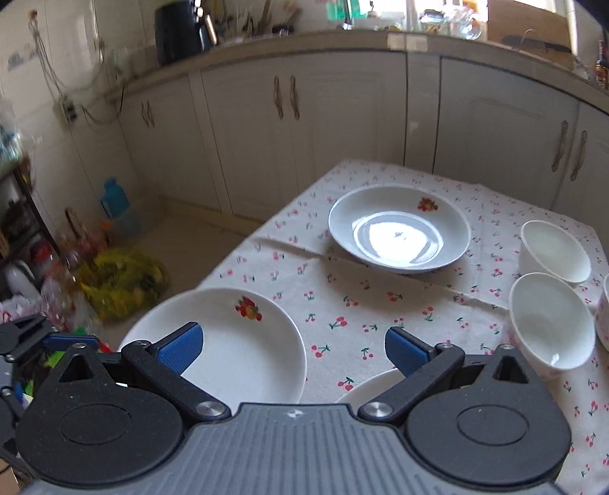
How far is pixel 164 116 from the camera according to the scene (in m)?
1.118

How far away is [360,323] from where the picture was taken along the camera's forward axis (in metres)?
0.268

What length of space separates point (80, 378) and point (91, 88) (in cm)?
181.4

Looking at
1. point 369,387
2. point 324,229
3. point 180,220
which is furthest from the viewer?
point 180,220

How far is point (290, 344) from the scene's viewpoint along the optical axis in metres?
0.231

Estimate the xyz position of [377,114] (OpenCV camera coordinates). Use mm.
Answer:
(228, -402, 683)

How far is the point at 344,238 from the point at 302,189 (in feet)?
2.306

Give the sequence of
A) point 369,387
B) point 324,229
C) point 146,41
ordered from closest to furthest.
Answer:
point 369,387, point 324,229, point 146,41

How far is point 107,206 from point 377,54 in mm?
1482

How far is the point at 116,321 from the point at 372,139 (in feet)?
3.823

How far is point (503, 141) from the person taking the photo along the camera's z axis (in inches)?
20.76

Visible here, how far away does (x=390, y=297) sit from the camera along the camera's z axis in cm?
28.7

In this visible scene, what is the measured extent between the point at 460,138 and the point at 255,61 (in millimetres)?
661

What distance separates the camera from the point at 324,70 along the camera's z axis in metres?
0.668

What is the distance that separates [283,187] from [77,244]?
1094 millimetres

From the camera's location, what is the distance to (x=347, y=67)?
0.631 meters

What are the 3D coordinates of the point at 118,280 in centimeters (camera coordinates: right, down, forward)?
(-71.5, 7.8, 98.9)

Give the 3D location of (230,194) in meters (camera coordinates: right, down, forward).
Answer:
(-0.286, -0.299, 1.226)

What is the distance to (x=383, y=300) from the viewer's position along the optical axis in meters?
0.286

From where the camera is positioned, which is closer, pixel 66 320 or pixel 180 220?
pixel 66 320

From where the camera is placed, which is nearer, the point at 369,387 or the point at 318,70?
the point at 369,387

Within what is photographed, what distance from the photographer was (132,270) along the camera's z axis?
1.011m

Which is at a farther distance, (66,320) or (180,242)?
(180,242)
